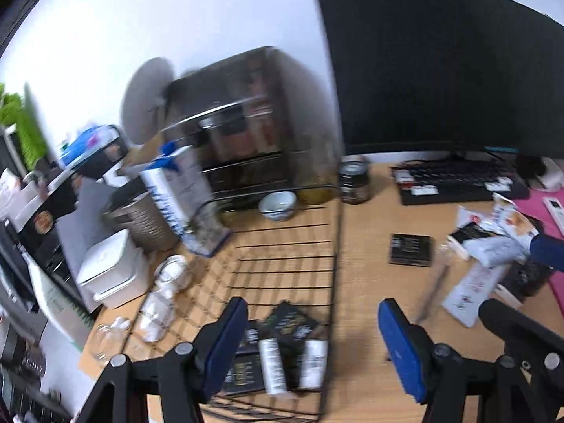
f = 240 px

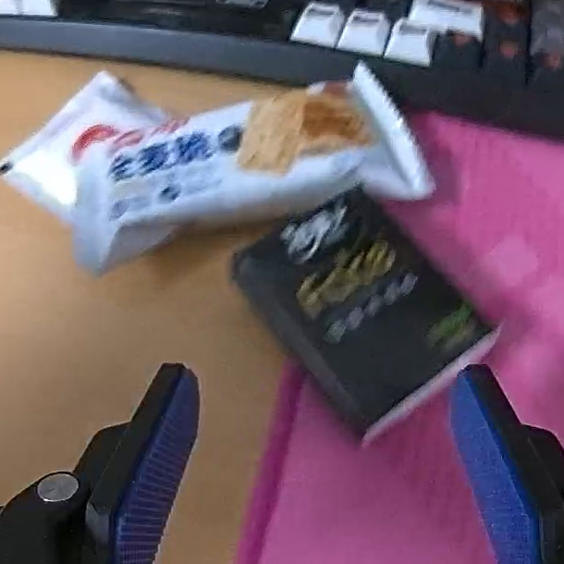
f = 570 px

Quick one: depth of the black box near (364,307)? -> 148 mm
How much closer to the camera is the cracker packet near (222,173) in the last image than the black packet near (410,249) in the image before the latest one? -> 153 mm
